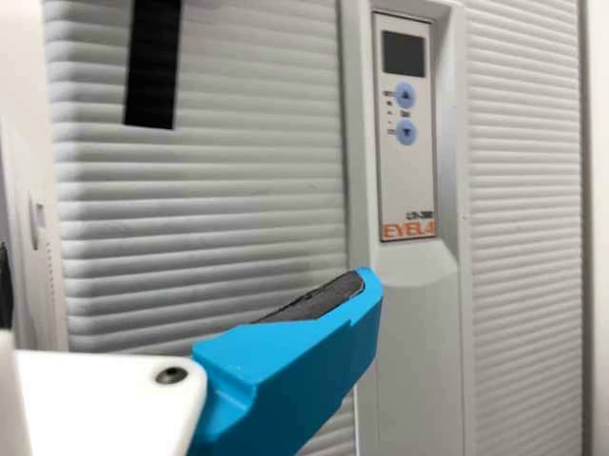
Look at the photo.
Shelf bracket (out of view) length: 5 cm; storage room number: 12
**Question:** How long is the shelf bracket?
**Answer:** 5 cm

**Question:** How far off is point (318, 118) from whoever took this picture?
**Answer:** Approximately 175 mm

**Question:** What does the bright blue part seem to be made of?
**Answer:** It seems to be made of plastic.

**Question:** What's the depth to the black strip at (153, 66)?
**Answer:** Approximately 151 mm

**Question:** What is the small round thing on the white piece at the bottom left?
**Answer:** A screw

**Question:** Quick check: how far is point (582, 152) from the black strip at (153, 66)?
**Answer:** Approximately 210 mm

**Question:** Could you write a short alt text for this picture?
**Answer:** A blue gripper finger reaches in front of a pale, ribbed lab appliance with a small control panel.

